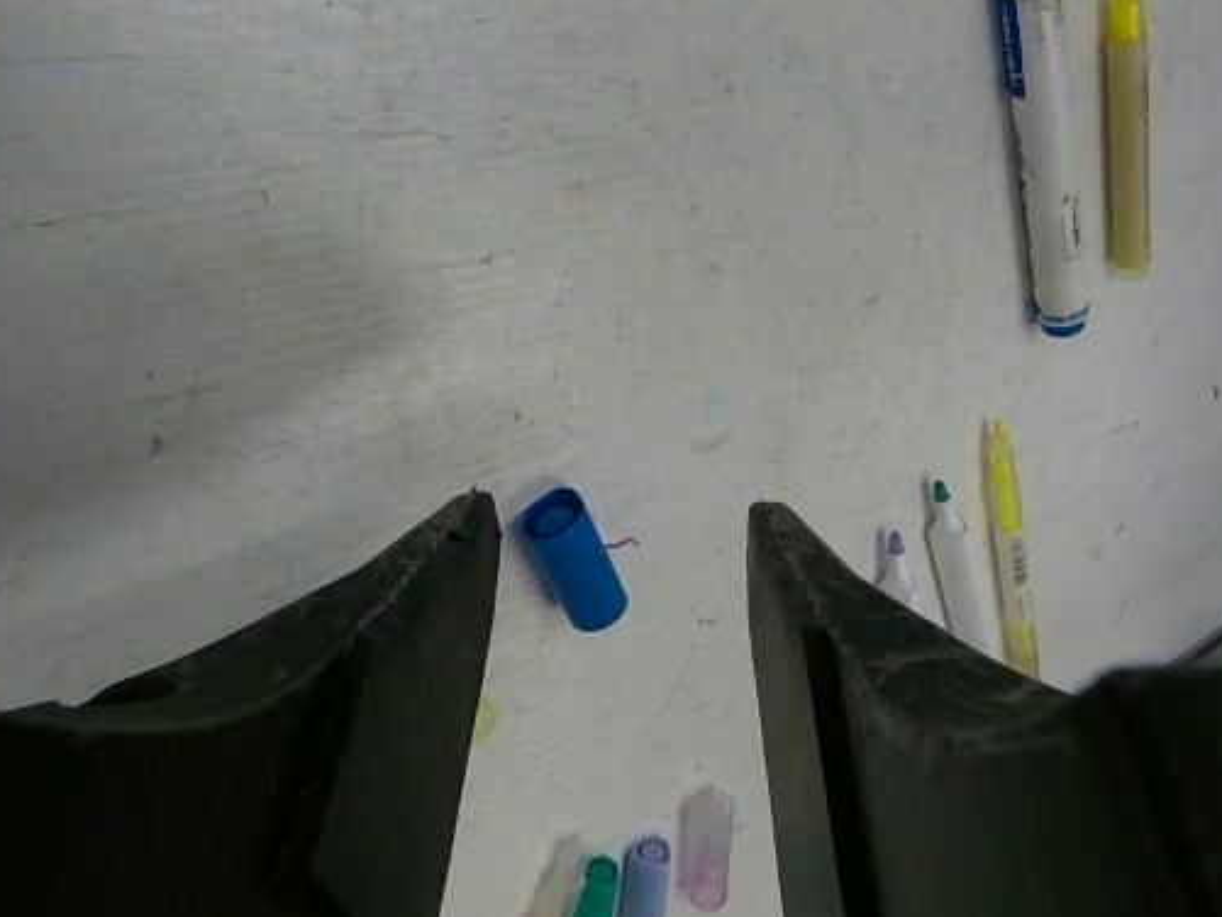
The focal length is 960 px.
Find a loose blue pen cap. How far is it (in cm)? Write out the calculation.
Location: (574, 559)
Edges: (540, 499), (609, 624)
Size in pixels = √((609 − 540)² + (624 − 499)²) = 143 px
True size ≈ 3.3 cm
Depth = focal length × true size / size in pixels = 960 × 3.3 / 143 = 22.2 cm
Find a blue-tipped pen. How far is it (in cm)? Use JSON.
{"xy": [1037, 91], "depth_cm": 25.0}
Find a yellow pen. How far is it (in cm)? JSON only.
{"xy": [1125, 113], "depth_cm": 28.2}
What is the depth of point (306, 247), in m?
0.165
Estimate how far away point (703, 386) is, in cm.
23.0
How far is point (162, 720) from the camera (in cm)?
6.3
